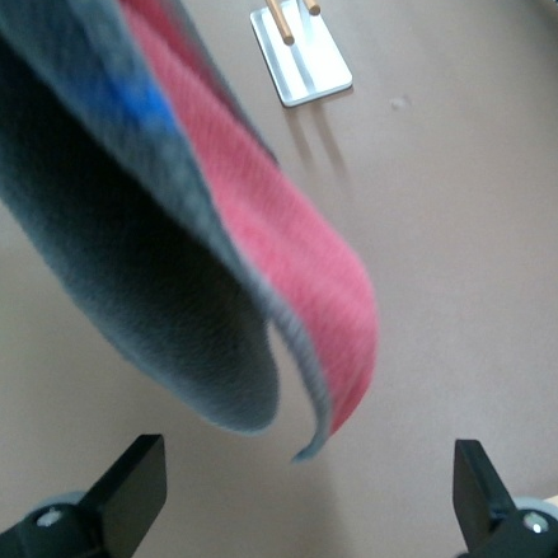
Prompt: My camera shows the cloth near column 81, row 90; should I move up or down in this frame to point straight at it?
Response: up

Prompt: What is the lateral distance, with direction, from the gripper tips to the cloth? Roughly is fine.
Response: left by 44 mm

Prompt: I want to know how far the cloth is from the camera. Roughly is fine.
Response: 100 mm

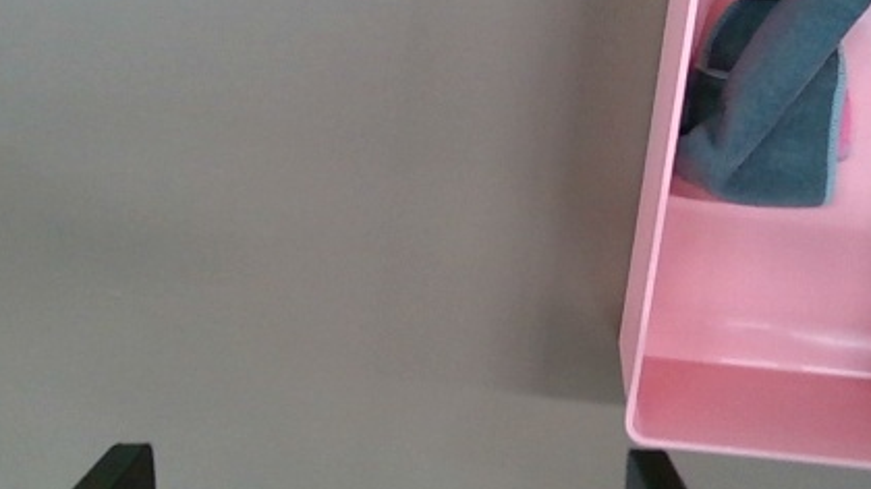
Prompt: My camera shows the grey cloth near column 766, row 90; should I move up or down in this frame to point straight at it?
Response: up

Prompt: What is the lateral distance, with direction, from the gripper tips to the grey cloth? Roughly is fine.
Response: right by 195 mm

Prompt: I want to know how far the grey cloth is from the camera. Roughly is fine.
Response: 461 mm

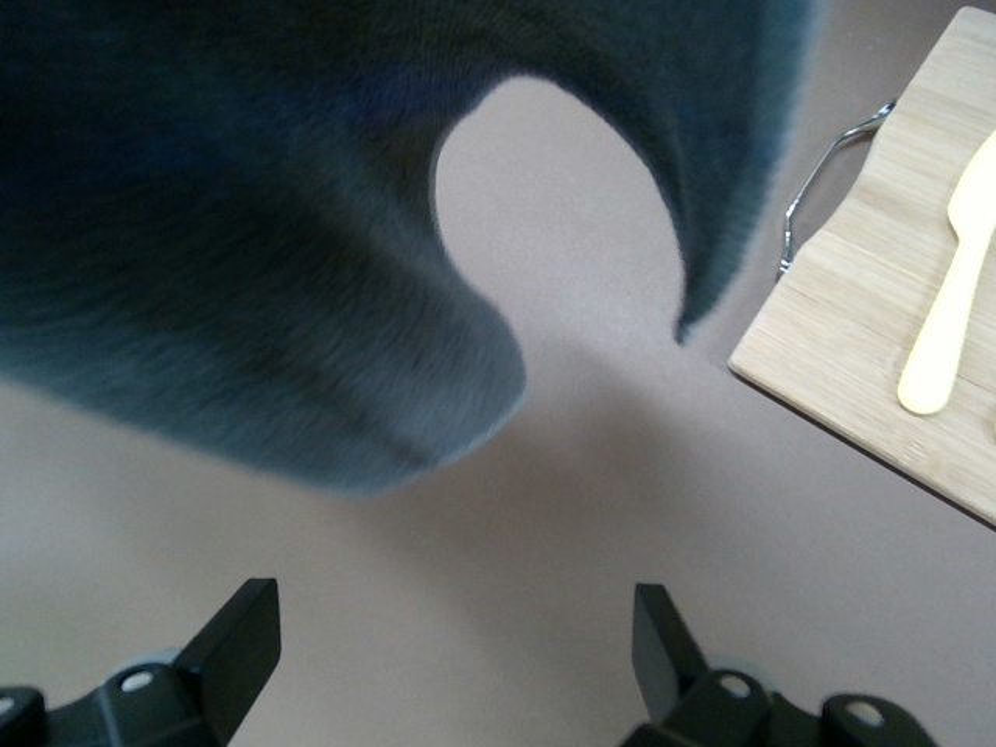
Prompt: My camera shows the cloth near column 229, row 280; should I move up or down in this frame to point straight at it?
Response: up

Prompt: What is the lateral distance, with direction, from the gripper tips to the cloth? Roughly is fine.
Response: left by 52 mm

Prompt: I want to know how far the cloth is from the camera. Roughly is fine.
Response: 137 mm

